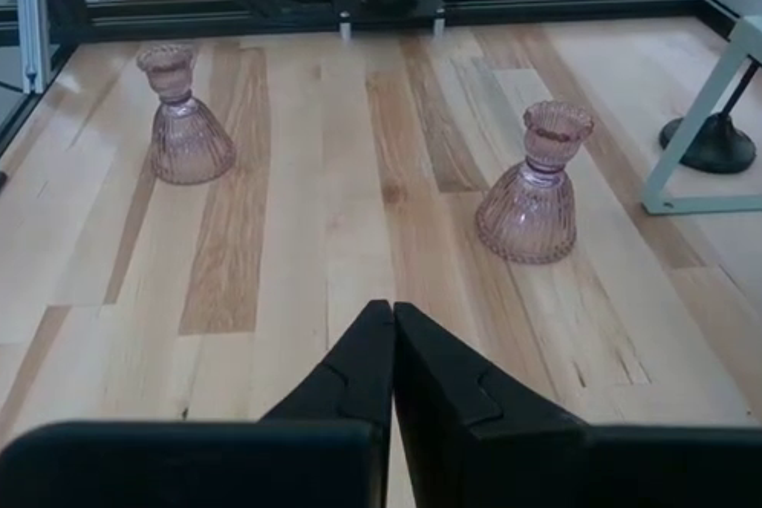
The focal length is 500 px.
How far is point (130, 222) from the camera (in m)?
0.363
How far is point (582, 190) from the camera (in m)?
0.375
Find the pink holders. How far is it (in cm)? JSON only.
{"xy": [536, 187], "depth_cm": 31.1}
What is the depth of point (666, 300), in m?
0.305
